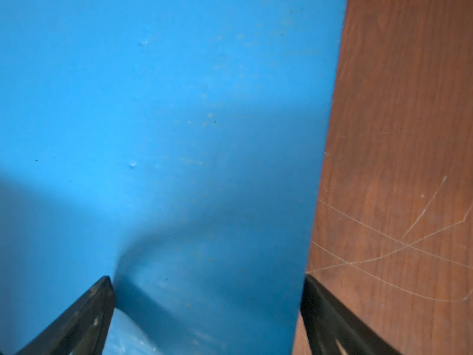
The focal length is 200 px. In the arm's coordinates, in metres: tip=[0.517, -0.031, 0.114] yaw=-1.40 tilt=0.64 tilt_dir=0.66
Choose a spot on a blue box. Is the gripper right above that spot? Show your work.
Blue box: at (149, 122)
Where the gripper would land: (211, 289)
Offset right in the image ≈ -0.019 m
Offset up in the image ≈ 0.070 m
Image right, in the arm's axes = (cos(yaw), sin(yaw)) = (cos(-1.40), sin(-1.40)) = (0.170, -0.985)
Image up, in the arm's axes = (-sin(yaw), cos(yaw)) = (0.985, 0.170)
Move = offset right × image right + offset up × image up = -0.019 × (0.170, -0.985) + 0.070 × (0.985, 0.170) = (0.066, 0.031) m
New position = tip + move = (0.517, -0.031) + (0.066, 0.031) = (0.583, 0.000) m
Length of the move = √(0.066² + 0.031²) = 0.073 m
Lined up (within 0.02 m)? 0.073 ≥ 0.02, so no
